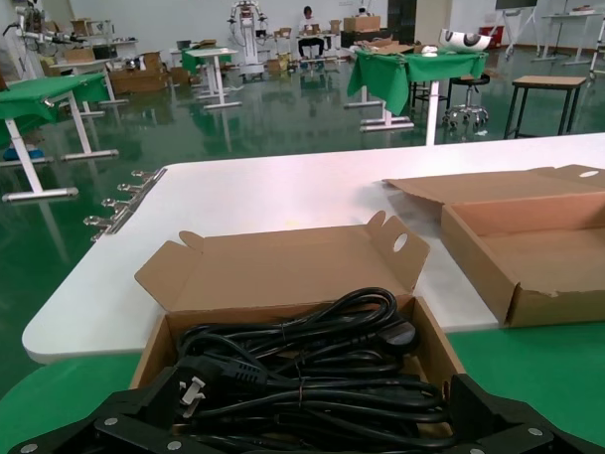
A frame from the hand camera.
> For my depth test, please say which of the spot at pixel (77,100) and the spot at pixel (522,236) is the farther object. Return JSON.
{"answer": "spot at pixel (77,100)"}
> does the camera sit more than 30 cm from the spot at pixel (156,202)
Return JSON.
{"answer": true}
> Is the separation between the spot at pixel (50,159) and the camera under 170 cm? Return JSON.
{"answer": false}
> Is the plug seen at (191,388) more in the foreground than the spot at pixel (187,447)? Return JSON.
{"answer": false}
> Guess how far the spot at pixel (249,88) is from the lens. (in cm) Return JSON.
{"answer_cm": 588.2}
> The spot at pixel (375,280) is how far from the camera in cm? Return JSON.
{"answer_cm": 39.7}
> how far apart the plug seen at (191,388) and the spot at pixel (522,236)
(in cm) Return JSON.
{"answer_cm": 44.2}
